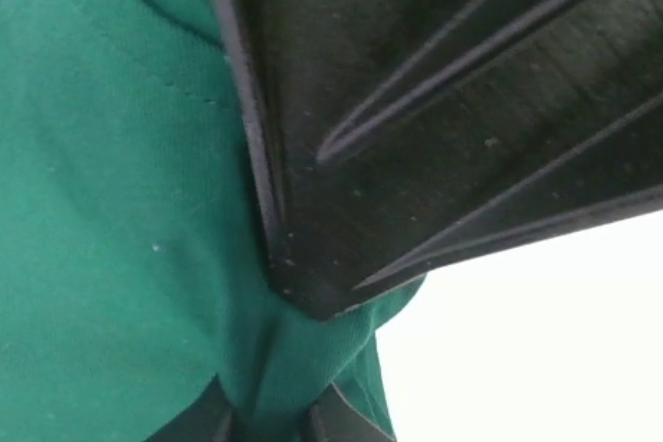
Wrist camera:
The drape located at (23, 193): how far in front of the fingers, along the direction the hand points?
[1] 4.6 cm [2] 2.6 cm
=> 2
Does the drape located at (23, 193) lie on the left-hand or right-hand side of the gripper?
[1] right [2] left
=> 2
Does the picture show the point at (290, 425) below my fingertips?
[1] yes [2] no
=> 1
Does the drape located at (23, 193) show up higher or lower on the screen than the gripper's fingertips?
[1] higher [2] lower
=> 1
